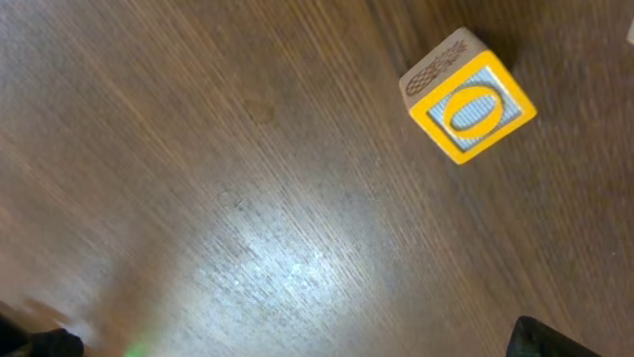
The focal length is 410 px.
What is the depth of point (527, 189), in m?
0.183
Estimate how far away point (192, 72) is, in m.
0.170
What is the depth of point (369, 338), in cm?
26.1
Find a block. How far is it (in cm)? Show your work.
Location: (466, 102)
Edges: (428, 54), (498, 142)
Apparent size = sqrt((498 - 428)^2 + (142 - 54)^2) = 112 px
True size: about 3.9 cm
Depth = focal length * true size / apparent size = 410 * 3.9 / 112 = 14.3 cm
